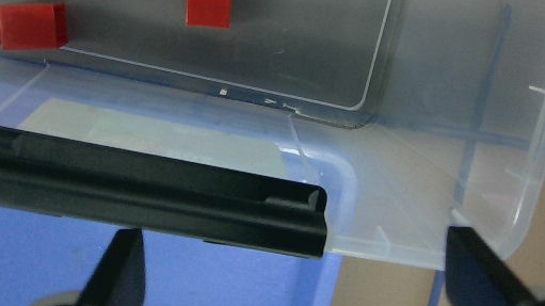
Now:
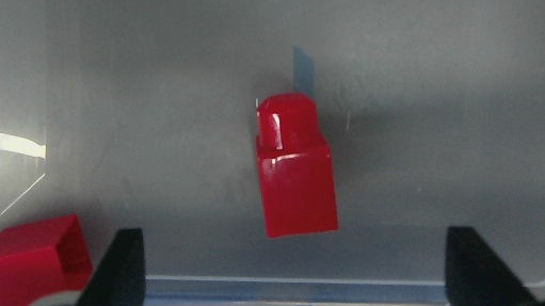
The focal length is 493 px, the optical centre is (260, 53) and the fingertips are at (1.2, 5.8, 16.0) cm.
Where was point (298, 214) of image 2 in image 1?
[205, 13]
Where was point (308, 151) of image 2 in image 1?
out of view
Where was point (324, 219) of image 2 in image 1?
[221, 19]
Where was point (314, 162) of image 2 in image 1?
out of view
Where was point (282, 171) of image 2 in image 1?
out of view
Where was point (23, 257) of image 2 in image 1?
[33, 9]
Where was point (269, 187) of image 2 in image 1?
out of view
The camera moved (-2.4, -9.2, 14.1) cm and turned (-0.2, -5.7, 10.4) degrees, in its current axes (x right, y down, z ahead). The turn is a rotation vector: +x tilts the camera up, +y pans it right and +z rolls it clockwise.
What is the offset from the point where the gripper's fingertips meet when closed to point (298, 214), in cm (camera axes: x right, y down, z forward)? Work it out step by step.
Same point in image 1: (205, 13)
Lens distortion: small
With the camera's turn undone = (205, 13) rotated by (0.2, 5.7, -10.4) degrees = (248, 18)
Disparity in y = 18 − 214 = -196 px
Pixels from centre = 18 − 53 = -35 px
Depth = (focal length × move down − pixels from centre × move ahead) ÷ disparity = (493 × (-9.2) − (-35) × 14.1) ÷ (-196) = (-4535.6 − (-493.5)) ÷ (-196) = -4042.1 ÷ (-196) = 20.6 cm
Right of the camera = (x − centre x) × depth ÷ focal length = (298 − 260) × 20.6 ÷ 493 = 1.6 cm
Down from the camera = (y − centre y) × depth ÷ focal length = (214 − 53) × 20.6 ÷ 493 = 6.7 cm
From the fingertips = (right, down, depth) − fingertips = (1.6, 6.7, 20.6) − (1.2, 5.8, 16.0) = (0.4, 0.9, 4.6) cm
Would the fingertips close on that exact spot? no
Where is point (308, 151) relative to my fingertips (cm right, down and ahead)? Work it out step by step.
Same point in image 1: out of view, so can't triangulate
Estimated depth ≈ 20.4 cm
Right of the camera = (x − centre x) × depth ÷ focal length = (308 − 260) × 20.4 ÷ 493 = 2.0 cm
Down from the camera = (y − centre y) × depth ÷ focal length = (151 − 53) × 20.4 ÷ 493 = 4.1 cm
From the fingertips = (right, down, depth) − fingertips = (2.0, 4.1, 20.4) − (1.2, 5.8, 16.0) = (0.8, -1.7, 4.4) cm
Would the fingertips close on that exact spot? no
